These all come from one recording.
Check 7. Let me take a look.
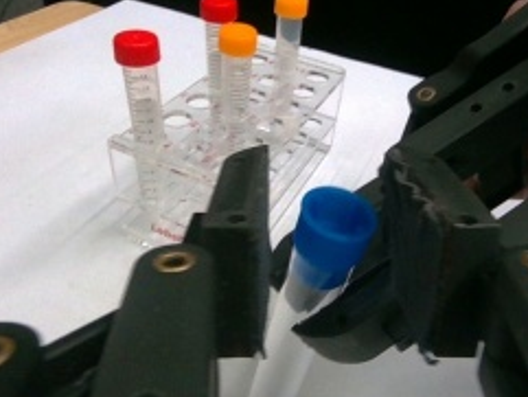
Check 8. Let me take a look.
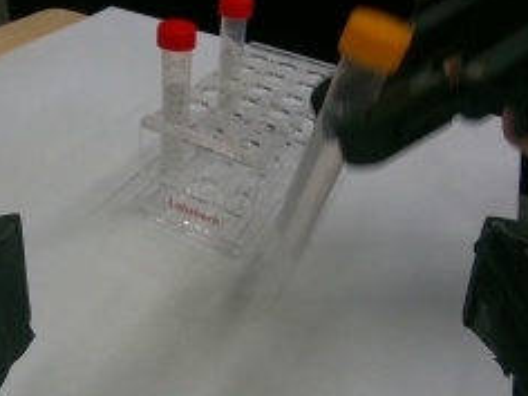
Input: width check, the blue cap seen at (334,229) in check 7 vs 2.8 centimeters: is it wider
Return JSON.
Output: {"answer": false}
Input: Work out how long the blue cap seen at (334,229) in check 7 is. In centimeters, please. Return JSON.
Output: {"answer_cm": 2.2}
